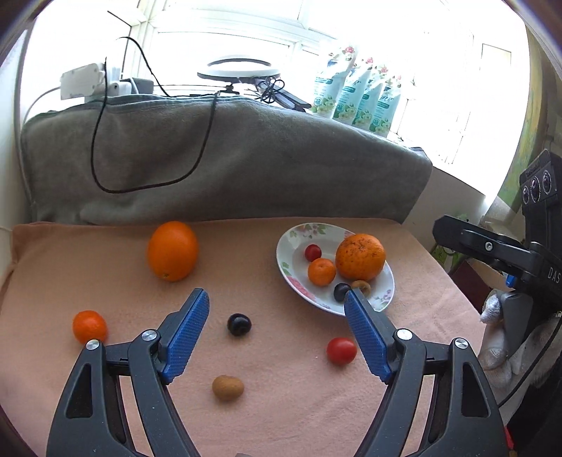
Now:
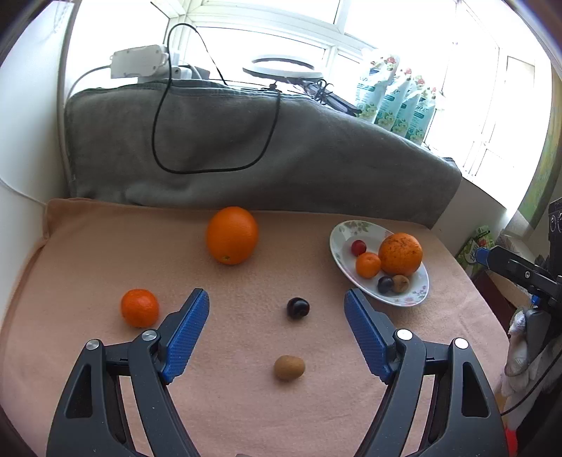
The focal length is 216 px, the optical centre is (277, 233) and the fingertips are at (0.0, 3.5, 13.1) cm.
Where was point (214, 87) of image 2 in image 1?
[145, 100]
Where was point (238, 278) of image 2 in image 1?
[180, 295]
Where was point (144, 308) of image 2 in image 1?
[90, 329]
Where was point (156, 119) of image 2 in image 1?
[93, 140]
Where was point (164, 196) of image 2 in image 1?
[113, 214]
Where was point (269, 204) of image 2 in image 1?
[213, 214]
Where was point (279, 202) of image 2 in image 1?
[224, 211]
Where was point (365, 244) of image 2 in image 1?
[320, 249]
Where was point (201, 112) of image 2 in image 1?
[134, 128]
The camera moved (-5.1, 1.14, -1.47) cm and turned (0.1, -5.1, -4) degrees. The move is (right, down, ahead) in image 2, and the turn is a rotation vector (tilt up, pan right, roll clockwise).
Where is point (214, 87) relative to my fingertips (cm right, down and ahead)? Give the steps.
Same point in image 1: (145, 100)
Lens distortion: too large to triangulate
Estimated depth ≈ 21.8 cm
Right of the camera ≈ -7.9 cm
Down from the camera ≈ -18.3 cm
Offset = (right, down, depth) − fingertips = (-7.9, -18.3, 21.8) − (0.0, 3.5, 13.1) = (-7.9, -21.8, 8.7) cm
Would closing now pinch that exact spot? no
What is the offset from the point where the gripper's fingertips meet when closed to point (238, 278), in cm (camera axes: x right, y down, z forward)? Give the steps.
Same point in image 1: (180, 295)
Lens distortion: too large to triangulate
Estimated depth ≈ 24.9 cm
Right of the camera ≈ -4.6 cm
Down from the camera ≈ 5.3 cm
Offset = (right, down, depth) − fingertips = (-4.6, 5.3, 24.9) − (0.0, 3.5, 13.1) = (-4.6, 1.8, 11.8) cm
Would closing now pinch that exact spot? no
